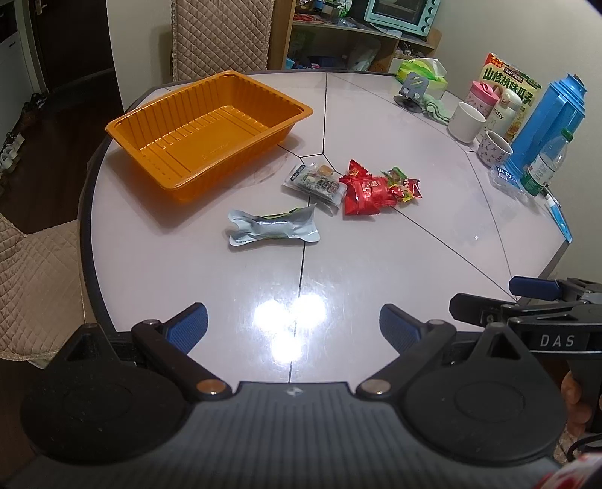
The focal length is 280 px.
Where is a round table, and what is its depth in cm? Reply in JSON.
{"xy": [376, 270], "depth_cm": 35.7}
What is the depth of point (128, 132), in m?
0.379
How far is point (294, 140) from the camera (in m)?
0.481
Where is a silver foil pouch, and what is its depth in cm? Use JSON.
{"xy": [273, 228], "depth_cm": 34.2}
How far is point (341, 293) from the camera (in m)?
0.332
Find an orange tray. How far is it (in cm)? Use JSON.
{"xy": [211, 132], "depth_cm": 45.9}
